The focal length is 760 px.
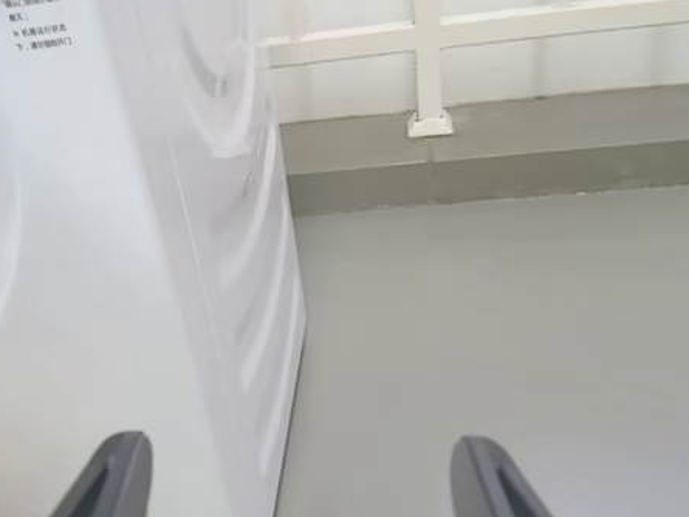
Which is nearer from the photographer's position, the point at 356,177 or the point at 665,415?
the point at 665,415

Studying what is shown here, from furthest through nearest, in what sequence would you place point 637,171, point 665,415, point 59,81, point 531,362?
point 637,171, point 531,362, point 665,415, point 59,81

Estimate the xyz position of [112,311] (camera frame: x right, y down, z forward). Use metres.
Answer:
(-0.143, 0.032, 0.462)

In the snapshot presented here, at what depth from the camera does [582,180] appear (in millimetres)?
1260

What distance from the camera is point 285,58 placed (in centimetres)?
137.6

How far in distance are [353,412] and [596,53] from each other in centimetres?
91.3

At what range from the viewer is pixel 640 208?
120.9 cm

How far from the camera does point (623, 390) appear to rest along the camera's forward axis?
2.710ft

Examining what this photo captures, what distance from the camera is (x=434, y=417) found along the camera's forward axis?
32.08 inches

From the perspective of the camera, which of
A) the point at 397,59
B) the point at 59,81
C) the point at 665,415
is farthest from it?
the point at 397,59

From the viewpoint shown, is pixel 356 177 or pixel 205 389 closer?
pixel 205 389

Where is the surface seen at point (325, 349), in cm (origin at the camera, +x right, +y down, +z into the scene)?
(-2.3, 11.3, 95.1)

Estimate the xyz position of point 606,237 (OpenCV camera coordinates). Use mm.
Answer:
(371, -26, 1140)

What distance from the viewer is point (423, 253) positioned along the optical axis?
115.6 centimetres

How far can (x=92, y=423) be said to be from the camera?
0.505 m

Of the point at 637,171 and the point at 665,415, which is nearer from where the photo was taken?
the point at 665,415

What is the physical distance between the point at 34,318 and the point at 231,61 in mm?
288

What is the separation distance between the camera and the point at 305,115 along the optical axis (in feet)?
4.875

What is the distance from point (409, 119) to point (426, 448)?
2.602ft

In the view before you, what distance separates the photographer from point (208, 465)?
1.707 ft

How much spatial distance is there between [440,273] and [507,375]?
258 mm

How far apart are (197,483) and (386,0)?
104.7 centimetres

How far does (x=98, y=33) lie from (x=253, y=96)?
0.352 meters
